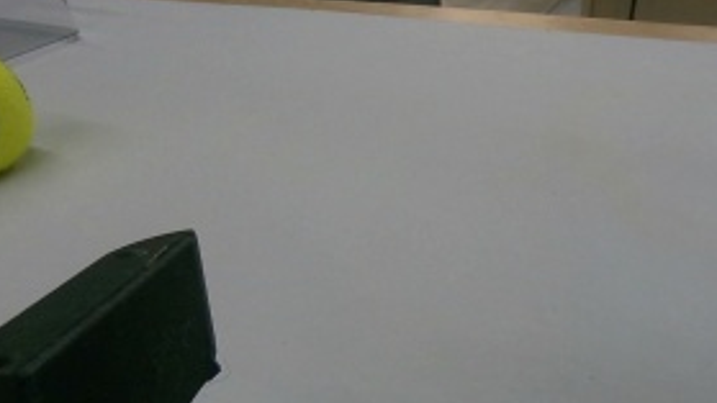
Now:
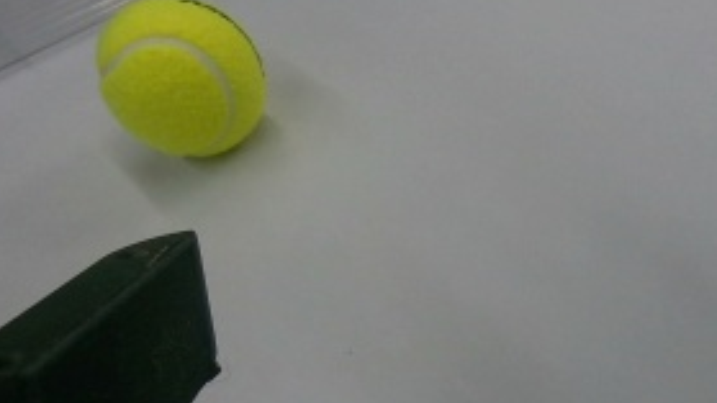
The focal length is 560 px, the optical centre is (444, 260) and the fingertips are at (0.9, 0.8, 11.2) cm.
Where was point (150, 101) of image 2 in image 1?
out of view
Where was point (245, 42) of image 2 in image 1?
[3, 67]
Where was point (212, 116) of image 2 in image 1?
out of view
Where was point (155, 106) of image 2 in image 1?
out of view
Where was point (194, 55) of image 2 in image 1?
out of view
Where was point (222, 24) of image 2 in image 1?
out of view
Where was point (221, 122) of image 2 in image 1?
out of view
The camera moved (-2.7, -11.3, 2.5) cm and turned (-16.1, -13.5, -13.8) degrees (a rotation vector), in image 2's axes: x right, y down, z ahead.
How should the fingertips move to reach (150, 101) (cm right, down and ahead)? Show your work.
Same point in image 1: out of view, so can't triangulate
Depth ≈ 21.5 cm
Right of the camera = (x − centre x) × depth ÷ focal length = (150 − 444) × 21.5 ÷ 560 = -11.3 cm
Down from the camera = (y − centre y) × depth ÷ focal length = (101 − 260) × 21.5 ÷ 560 = -6.1 cm
From the fingertips = (right, down, depth) − fingertips = (-11.3, -6.1, 21.5) − (0.9, 0.8, 11.2) = (-12.2, -6.9, 10.3) cm
If I closed now, would that point be between the fingertips? no
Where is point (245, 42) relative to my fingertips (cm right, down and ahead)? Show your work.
Same point in image 1: (3, 67)
Lens distortion: small
Corrected for the turn = (3, 67) rotated by (16.1, 13.5, 13.8) degrees = (209, -181)
Disparity in y = -181 − 42 = -223 px
Pixels from centre = -181 − 260 = -441 px
Depth = (focal length × move down − pixels from centre × move ahead) ÷ disparity = (560 × (-11.3) − (-441) × 2.5) ÷ (-223) = (-6328 − (-1102.5)) ÷ (-223) = -5225.5 ÷ (-223) = 23.4 cm
Right of the camera ≈ -8.4 cm
Down from the camera ≈ -9.3 cm
From the fingertips = (right, down, depth) − fingertips = (-8.4, -9.3, 23.4) − (0.9, 0.8, 11.2) = (-9.3, -10.1, 12.2) cm
If I closed now, would that point be between the fingertips? no
